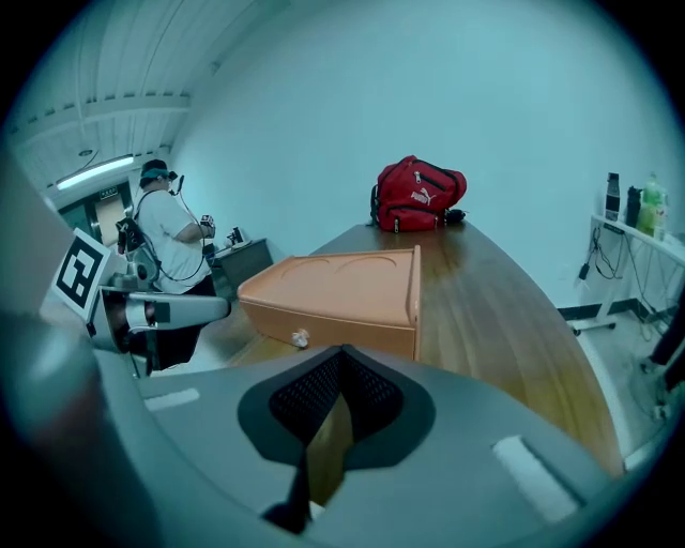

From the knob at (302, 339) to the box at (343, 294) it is 6.8 centimetres.
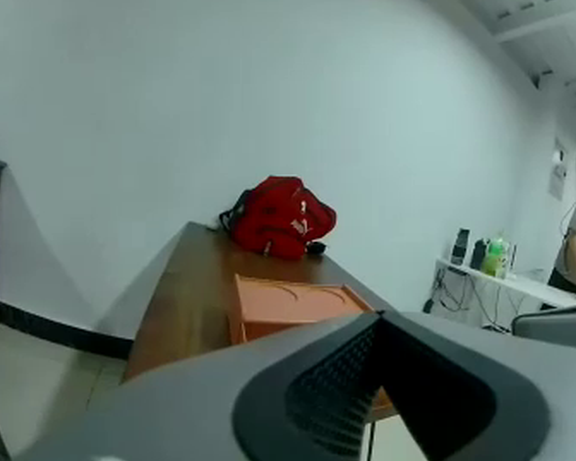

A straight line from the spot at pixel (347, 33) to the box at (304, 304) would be 131.8 centimetres long.
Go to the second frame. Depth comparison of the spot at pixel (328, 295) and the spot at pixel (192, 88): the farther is the spot at pixel (192, 88).
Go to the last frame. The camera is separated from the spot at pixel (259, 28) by 99.7 centimetres.
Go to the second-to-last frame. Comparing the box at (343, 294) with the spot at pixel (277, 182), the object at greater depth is the spot at pixel (277, 182).
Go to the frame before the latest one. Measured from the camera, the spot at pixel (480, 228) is 68.0 centimetres away.
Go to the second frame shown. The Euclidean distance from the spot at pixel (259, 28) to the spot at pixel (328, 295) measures 116.3 centimetres.
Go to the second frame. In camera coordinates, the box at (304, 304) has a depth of 46.9 centimetres.
